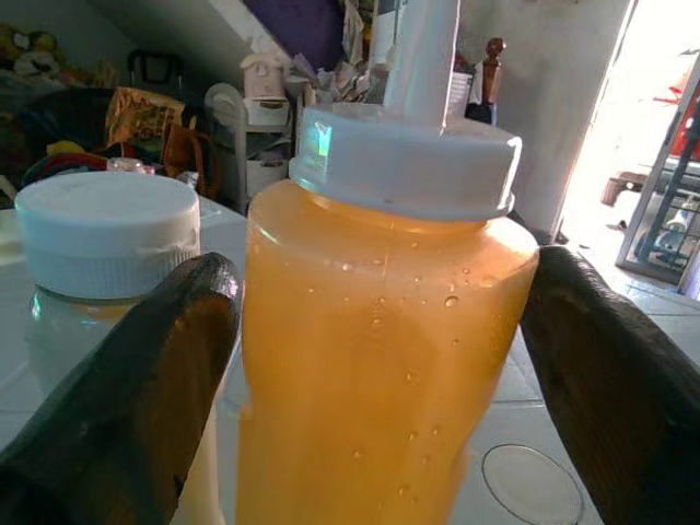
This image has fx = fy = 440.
<question>depth of point (85, 264)
Use meters. Answer in a sentence.</question>
<answer>The camera sees point (85, 264) at a depth of 0.092 meters.</answer>
<question>Given point (53, 301) and point (324, 336), return the one farther from the camera. Answer in a sentence.</question>
<answer>When point (53, 301) and point (324, 336) are compared by camera distance, the farther is point (53, 301).</answer>
<question>Next, the distance between point (409, 480) and point (85, 264). Use meters. Answer in a sentence.</question>
<answer>The actual distance between point (409, 480) and point (85, 264) is close to 0.078 meters.</answer>
<question>Under 0.04 meters from the camera, point (224, 286)? Answer yes or no.</question>
<answer>no</answer>
